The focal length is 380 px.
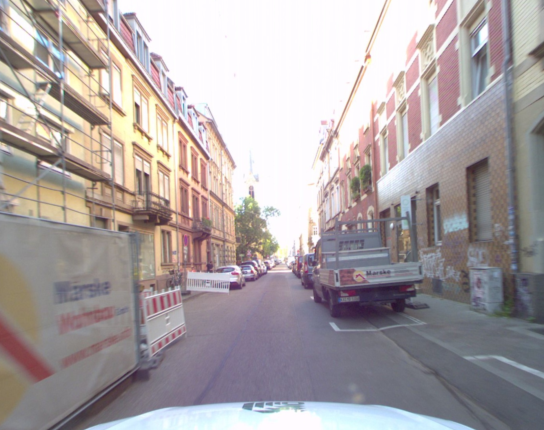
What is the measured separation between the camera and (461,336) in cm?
648

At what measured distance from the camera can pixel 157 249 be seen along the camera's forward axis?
2090 centimetres

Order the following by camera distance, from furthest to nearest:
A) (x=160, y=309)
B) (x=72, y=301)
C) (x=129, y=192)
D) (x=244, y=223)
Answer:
(x=244, y=223), (x=129, y=192), (x=160, y=309), (x=72, y=301)

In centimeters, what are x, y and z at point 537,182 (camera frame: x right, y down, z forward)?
(524, -60, 770)

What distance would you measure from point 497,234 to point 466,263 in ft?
5.51

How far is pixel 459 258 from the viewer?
10.9 meters

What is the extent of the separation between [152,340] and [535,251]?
7.52m

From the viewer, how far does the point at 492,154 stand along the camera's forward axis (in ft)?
30.1

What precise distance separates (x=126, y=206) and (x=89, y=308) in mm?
13902

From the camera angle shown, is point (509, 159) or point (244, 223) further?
point (244, 223)

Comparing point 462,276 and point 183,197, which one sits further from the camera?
point 183,197

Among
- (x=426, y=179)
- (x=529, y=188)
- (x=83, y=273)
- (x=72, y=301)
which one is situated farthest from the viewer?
(x=426, y=179)

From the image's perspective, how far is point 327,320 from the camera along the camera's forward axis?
919cm

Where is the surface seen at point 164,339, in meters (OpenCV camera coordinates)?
(-1.90, 2.16, 6.43)

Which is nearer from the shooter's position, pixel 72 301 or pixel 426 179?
pixel 72 301

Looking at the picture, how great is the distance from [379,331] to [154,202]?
13.2 metres

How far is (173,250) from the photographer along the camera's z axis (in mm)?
23965

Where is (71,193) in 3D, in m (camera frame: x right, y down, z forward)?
(-5.72, -0.57, 10.89)

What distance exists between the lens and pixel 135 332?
494cm

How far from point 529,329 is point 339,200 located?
27143mm

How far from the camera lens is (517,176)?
819 centimetres

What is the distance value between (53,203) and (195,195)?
828 inches

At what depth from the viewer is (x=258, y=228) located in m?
66.1
